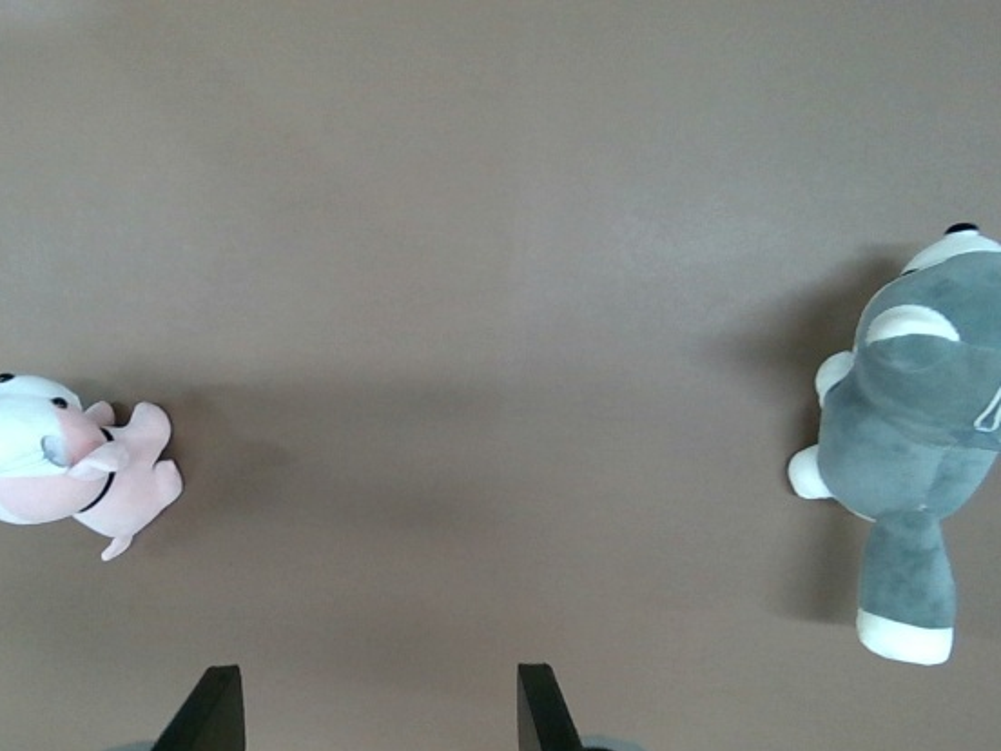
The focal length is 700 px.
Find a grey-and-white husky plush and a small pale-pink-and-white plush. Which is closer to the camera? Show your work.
Grey-and-white husky plush: at (911, 401), depth: about 40.4 cm
Small pale-pink-and-white plush: at (49, 463), depth: about 49.9 cm
Depths: 40.4 < 49.9
Closer to the camera: grey-and-white husky plush
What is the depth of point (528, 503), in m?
0.591
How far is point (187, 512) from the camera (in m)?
0.661
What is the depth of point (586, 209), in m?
0.542
